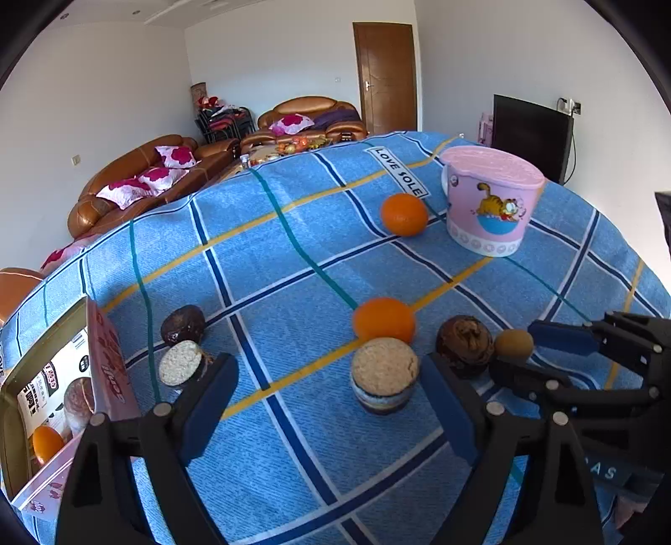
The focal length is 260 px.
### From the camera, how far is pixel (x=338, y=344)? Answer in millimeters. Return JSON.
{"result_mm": 160}

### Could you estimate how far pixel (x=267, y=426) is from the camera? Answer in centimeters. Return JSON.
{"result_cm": 12.4}

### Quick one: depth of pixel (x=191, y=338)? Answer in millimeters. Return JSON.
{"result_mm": 158}

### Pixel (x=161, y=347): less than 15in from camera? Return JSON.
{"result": true}

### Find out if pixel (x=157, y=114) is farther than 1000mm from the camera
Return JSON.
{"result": true}

